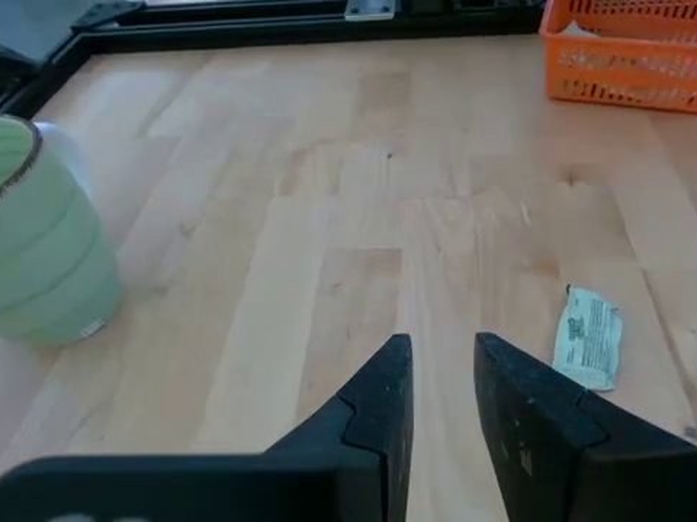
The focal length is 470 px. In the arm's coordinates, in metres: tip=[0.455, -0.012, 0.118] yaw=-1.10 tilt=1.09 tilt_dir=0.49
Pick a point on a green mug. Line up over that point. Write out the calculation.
Green mug: pixel (22, 266)
Spot straight below the gripper: (434, 502)
Gap right in the picture ≈ -0.179 m
Gap up in the picture ≈ 0.080 m
Picture right, in the arm's axes = (cos(yaw), sin(yaw)) = (cos(-1.10), sin(-1.10)) = (0.454, -0.891)
Picture up, in the arm's axes = (-sin(yaw), cos(yaw)) = (0.891, 0.454)
Move = gap right × picture right + gap up × picture up = -0.179 × (0.454, -0.891) + 0.080 × (0.891, 0.454) = (-0.010, 0.196) m
Goal = tip + move = (0.455, -0.012) + (-0.010, 0.196) = (0.445, 0.184) m
Distance to move = √((-0.010)² + 0.196²) = 0.196 m
Lined up before moving (within 0.02 m)? 0.196 ≥ 0.02, so no
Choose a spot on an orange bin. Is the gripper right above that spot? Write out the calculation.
Orange bin: pixel (677, 50)
Spot straight below the gripper: (434, 502)
Gap right in the picture ≈ 0.182 m
Gap up in the picture ≈ 0.267 m
Picture right, in the arm's axes = (cos(yaw), sin(yaw)) = (cos(-1.10), sin(-1.10)) = (0.454, -0.891)
Picture up, in the arm's axes = (-sin(yaw), cos(yaw)) = (0.891, 0.454)
Move = gap right × picture right + gap up × picture up = 0.182 × (0.454, -0.891) + 0.267 × (0.891, 0.454) = (0.321, -0.041) m
Goal = tip + move = (0.455, -0.012) + (0.321, -0.041) = (0.776, -0.053) m
Distance to move = √(0.321² + (-0.041)²) = 0.324 m
Lined up (within 0.02 m)? 0.324 ≥ 0.02, so no
